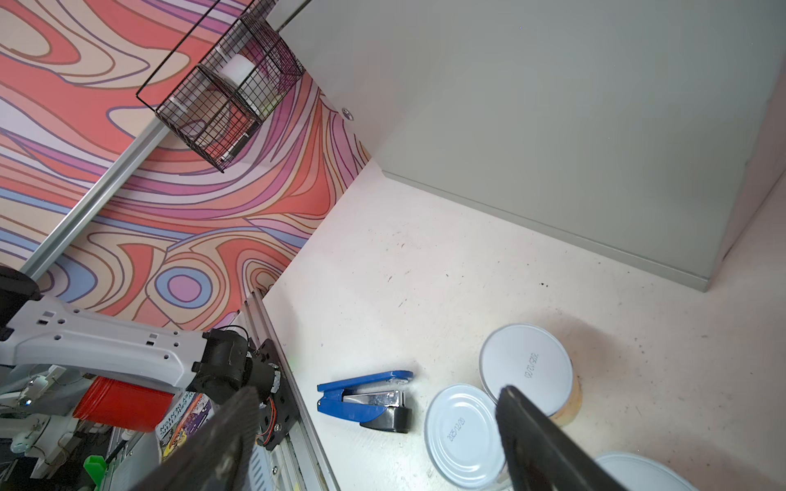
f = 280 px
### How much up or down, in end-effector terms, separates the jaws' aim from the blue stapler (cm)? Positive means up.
-23.1

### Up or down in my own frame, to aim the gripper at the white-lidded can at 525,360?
down

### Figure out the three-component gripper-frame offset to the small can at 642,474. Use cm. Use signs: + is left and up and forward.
-17.0, -11.2, +3.1

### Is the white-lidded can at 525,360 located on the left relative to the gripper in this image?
No.

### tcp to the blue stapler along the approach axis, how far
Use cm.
15.3

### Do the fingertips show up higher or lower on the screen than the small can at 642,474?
Higher.

